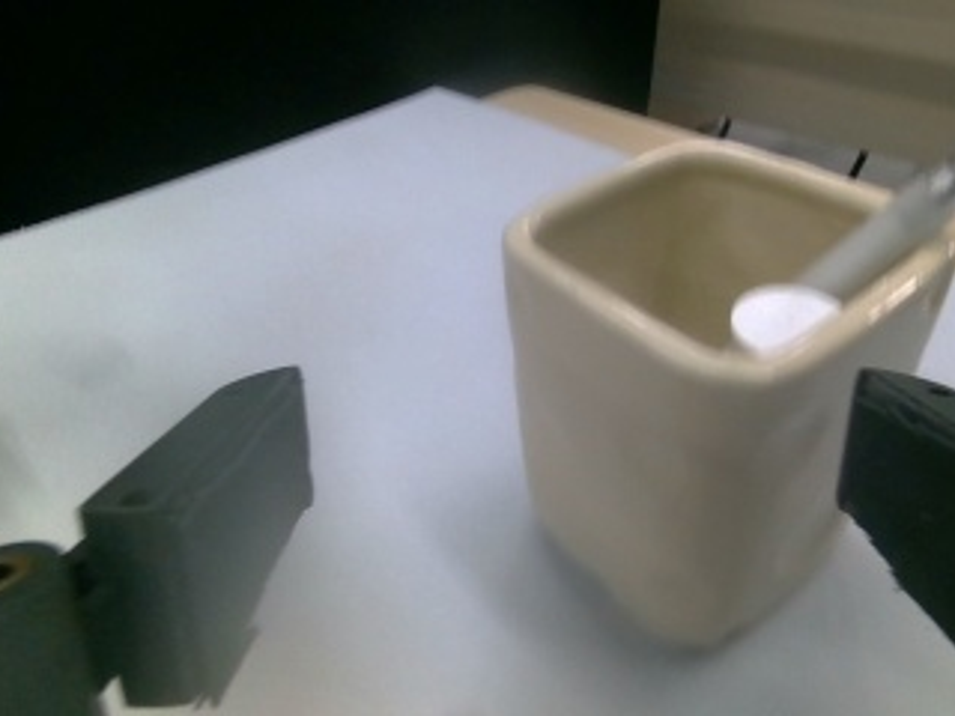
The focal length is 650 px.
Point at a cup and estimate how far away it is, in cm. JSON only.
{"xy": [661, 448], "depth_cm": 12.9}
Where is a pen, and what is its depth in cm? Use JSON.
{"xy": [896, 225], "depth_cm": 13.5}
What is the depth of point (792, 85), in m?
1.41
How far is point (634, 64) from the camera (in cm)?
127.9
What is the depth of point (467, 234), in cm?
37.3
